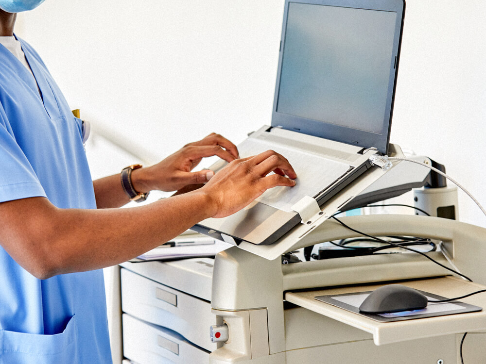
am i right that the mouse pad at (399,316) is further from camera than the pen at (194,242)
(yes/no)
no
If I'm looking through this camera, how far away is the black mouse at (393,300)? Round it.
4ft
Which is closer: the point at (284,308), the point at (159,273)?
the point at (284,308)
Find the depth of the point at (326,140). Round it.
5ft
